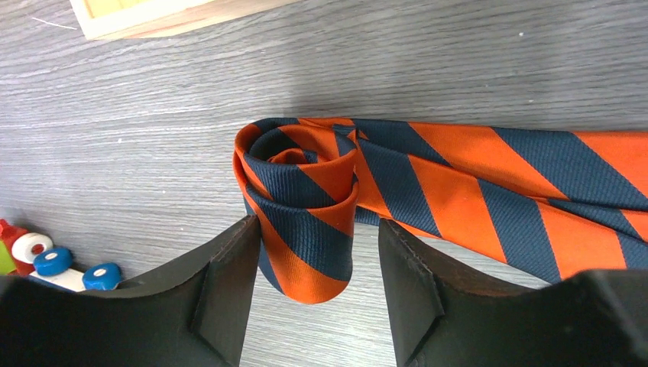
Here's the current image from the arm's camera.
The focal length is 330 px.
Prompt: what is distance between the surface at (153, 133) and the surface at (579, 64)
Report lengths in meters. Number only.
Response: 0.224

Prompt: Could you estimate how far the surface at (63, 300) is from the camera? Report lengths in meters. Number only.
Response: 0.041

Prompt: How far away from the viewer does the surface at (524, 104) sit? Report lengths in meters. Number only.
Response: 0.132

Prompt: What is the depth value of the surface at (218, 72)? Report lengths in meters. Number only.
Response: 0.177

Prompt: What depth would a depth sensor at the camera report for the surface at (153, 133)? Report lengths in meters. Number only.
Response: 0.212

